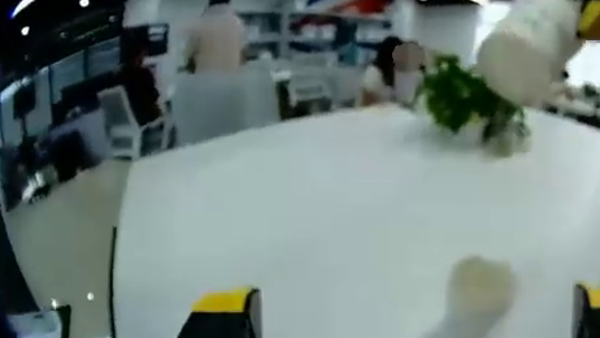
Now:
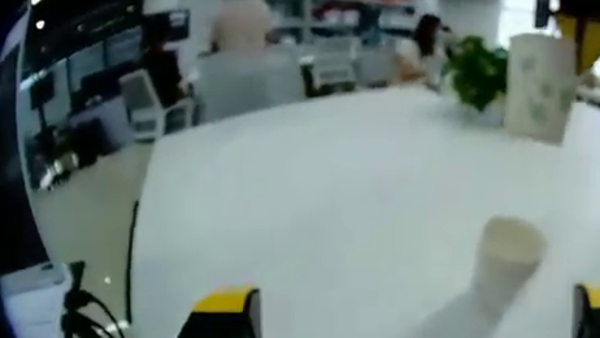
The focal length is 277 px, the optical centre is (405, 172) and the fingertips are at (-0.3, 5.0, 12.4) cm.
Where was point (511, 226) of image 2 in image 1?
[481, 264]
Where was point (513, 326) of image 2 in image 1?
out of view
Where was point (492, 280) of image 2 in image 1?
[465, 316]
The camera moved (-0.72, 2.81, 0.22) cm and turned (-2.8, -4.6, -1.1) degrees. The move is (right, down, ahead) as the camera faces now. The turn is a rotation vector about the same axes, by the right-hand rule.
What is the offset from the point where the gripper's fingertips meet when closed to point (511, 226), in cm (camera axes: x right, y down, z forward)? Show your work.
In image 1: (481, 264)
Lens distortion: too large to triangulate
Estimated depth ≈ 28.5 cm
Right of the camera ≈ 11.6 cm
Down from the camera ≈ 6.0 cm
From the fingertips = (right, down, depth) − fingertips = (11.6, 6.0, 28.5) − (-0.3, 5.0, 12.4) = (11.9, 1.0, 16.1) cm
Between the fingers? no
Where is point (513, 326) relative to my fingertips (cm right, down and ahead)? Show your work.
In image 1: out of view, so can't triangulate
Estimated depth ≈ 27.6 cm
Right of the camera ≈ 12.9 cm
Down from the camera ≈ 18.5 cm
From the fingertips = (right, down, depth) − fingertips = (12.9, 18.5, 27.6) − (-0.3, 5.0, 12.4) = (13.2, 13.5, 15.2) cm
Between the fingers? no
